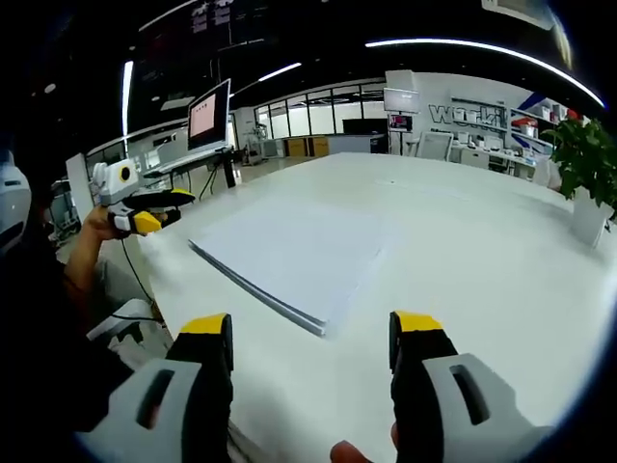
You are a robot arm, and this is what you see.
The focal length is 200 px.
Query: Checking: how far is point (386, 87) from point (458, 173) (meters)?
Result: Approximately 5.410 meters
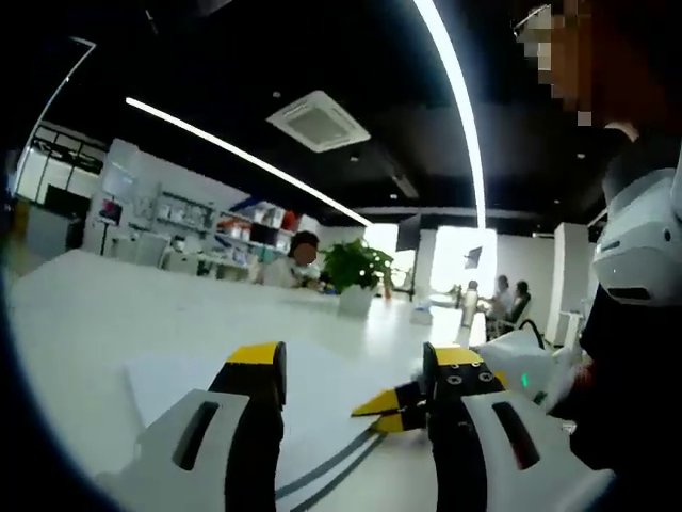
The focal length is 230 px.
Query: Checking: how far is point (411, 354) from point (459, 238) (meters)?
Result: Approximately 5.713 meters
